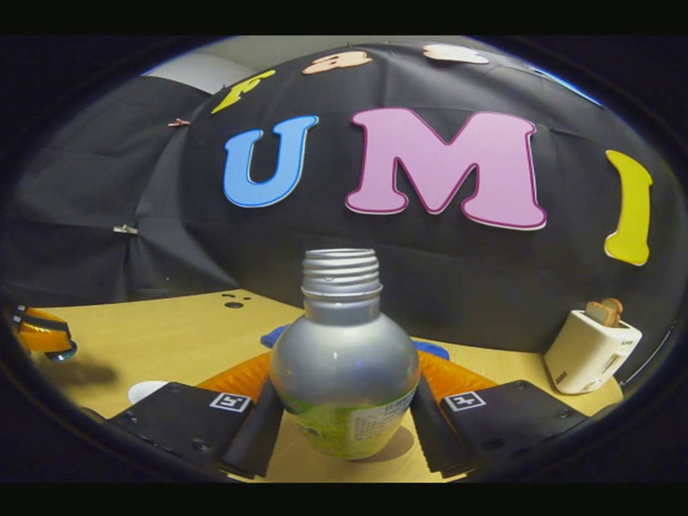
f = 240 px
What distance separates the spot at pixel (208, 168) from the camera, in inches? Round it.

approximately 29in

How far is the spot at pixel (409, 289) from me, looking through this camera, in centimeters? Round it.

approximately 50cm

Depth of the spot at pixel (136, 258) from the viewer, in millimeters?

approximately 631mm

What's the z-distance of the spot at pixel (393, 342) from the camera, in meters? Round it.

approximately 0.09m

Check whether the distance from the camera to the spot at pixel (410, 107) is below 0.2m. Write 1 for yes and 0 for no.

0

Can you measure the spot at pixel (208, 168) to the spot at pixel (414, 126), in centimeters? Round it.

approximately 71cm

